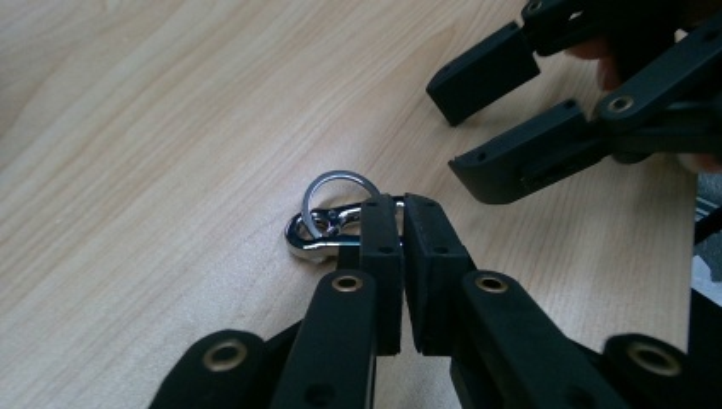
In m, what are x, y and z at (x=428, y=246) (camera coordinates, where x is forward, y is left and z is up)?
(0.076, -0.014, -0.008)

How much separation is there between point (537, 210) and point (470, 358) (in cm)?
9.2

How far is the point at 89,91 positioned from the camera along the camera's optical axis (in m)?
0.157

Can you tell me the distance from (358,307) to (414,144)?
4.08 inches

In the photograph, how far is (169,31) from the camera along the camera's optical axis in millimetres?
183

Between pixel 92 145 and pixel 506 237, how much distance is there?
6.32 inches

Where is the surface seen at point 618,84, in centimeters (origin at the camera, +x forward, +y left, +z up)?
(14.4, -10.1, 4.7)

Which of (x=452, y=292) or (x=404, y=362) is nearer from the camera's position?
(x=452, y=292)

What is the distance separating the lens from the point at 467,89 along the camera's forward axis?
0.494ft

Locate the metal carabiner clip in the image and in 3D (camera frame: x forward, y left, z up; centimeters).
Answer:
(319, 232), at (10.6, 1.2, -0.8)

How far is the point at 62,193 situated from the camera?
0.424 ft

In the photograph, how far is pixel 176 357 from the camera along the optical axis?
0.104 metres

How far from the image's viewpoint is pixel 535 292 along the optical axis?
12.3cm

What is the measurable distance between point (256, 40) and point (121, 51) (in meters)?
0.062

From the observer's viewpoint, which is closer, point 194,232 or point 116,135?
point 194,232

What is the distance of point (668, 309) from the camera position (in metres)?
0.123

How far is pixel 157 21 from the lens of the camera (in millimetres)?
187

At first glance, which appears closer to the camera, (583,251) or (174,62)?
(583,251)
